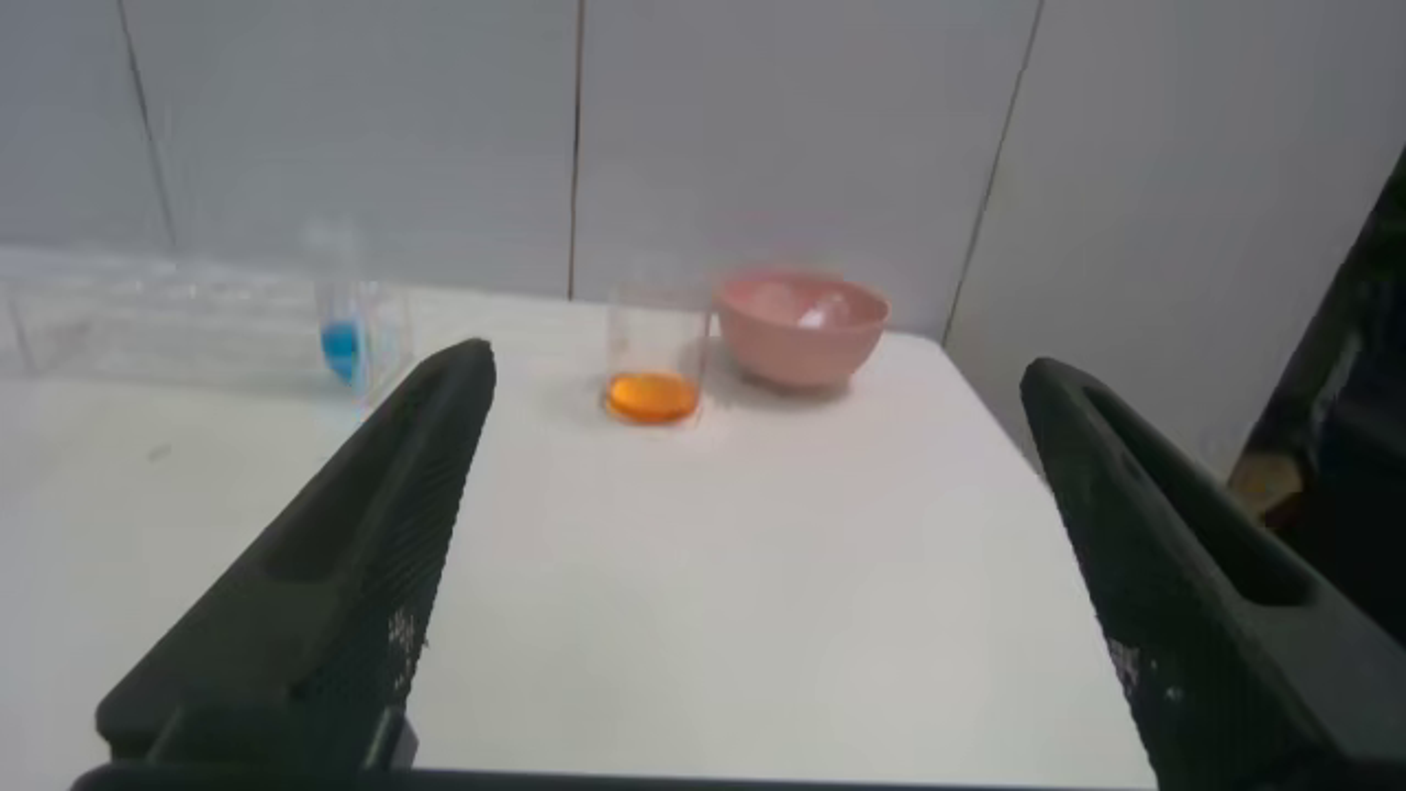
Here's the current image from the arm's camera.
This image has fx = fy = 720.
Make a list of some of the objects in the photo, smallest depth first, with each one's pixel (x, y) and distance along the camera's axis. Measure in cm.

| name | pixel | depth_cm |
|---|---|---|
| tube with blue liquid | [343, 339] | 49.5 |
| glass with orange liquid | [657, 332] | 51.0 |
| pink bowl | [807, 330] | 53.4 |

